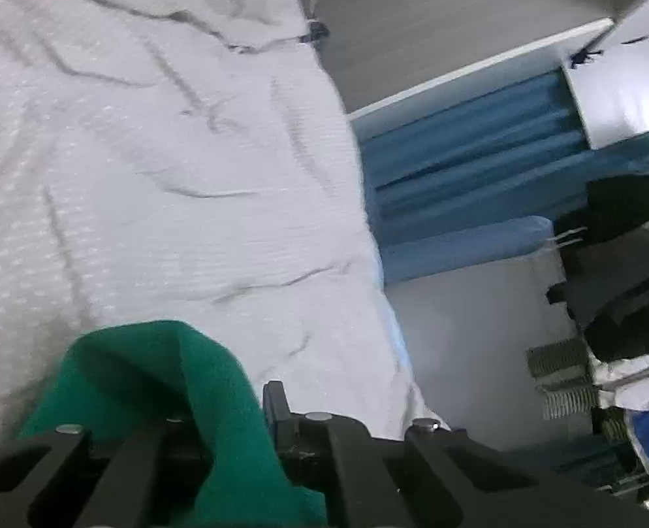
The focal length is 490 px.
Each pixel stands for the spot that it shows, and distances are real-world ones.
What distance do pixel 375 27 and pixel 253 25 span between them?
3.042ft

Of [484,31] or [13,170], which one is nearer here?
[13,170]

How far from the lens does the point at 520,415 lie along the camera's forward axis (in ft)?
7.479

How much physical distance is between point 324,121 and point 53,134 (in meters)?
0.366

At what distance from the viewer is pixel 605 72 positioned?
1735 millimetres

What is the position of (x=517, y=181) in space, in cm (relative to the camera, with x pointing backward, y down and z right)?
(-194.5, -34.5, 81.8)

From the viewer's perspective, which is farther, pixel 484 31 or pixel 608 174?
pixel 608 174

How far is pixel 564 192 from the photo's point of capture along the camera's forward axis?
1904mm

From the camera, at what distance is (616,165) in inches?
71.23

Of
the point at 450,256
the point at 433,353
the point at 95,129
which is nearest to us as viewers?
the point at 95,129

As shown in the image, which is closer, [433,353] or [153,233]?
[153,233]

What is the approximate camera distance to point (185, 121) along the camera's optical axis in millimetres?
331

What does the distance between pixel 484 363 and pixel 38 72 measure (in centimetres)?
229.4

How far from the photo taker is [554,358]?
6.398 ft

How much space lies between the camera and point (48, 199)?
183 millimetres

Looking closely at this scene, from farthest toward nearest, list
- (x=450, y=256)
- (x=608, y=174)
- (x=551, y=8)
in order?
(x=608, y=174) → (x=450, y=256) → (x=551, y=8)

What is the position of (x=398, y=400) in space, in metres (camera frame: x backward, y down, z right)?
(-0.569, 0.160, 0.091)

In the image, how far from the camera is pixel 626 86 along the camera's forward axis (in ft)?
5.691

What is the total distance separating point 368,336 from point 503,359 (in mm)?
1881

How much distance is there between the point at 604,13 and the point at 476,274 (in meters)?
1.271

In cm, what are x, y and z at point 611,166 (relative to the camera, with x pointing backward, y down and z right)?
(-182.0, -41.8, 124.0)

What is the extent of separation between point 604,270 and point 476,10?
0.790 m

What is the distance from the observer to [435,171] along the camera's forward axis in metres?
2.048
